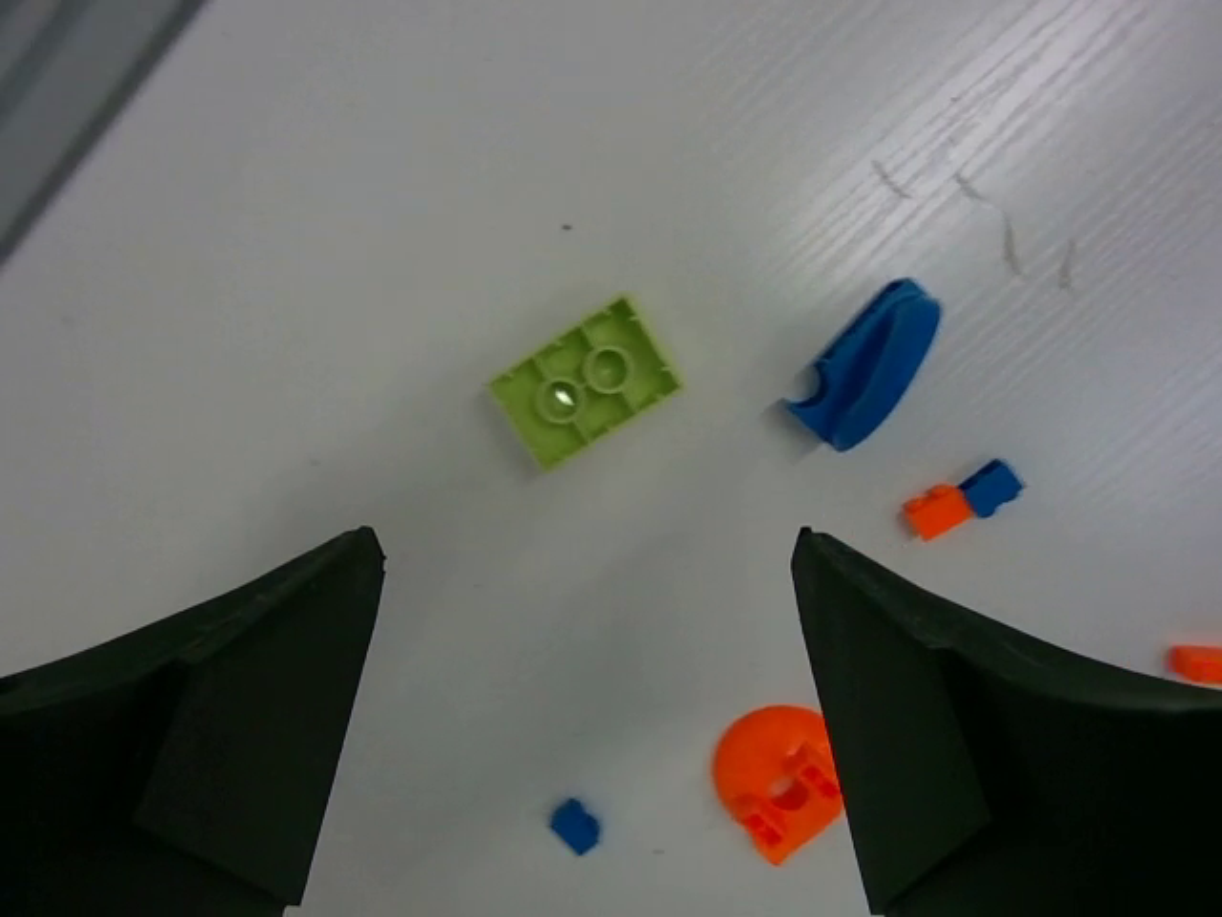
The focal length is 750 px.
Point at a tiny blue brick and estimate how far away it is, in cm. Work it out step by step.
Pixel: (575, 826)
Edges: (558, 807), (594, 844)
Size in pixels = √((594 - 558)² + (844 - 807)²) = 52 px
Physical size ≈ 1.7 cm
Depth = focal length · physical size / size in pixels = 750 · 1.7 / 52 = 24.5 cm
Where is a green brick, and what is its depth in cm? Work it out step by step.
Pixel: (604, 371)
Edges: (516, 427), (651, 342)
Size in pixels = √((651 - 516)² + (427 - 342)²) = 160 px
Physical size ≈ 4.6 cm
Depth = focal length · physical size / size in pixels = 750 · 4.6 / 160 = 21.6 cm
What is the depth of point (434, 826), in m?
0.26
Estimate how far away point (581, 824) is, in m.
0.25
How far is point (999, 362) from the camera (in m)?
0.22
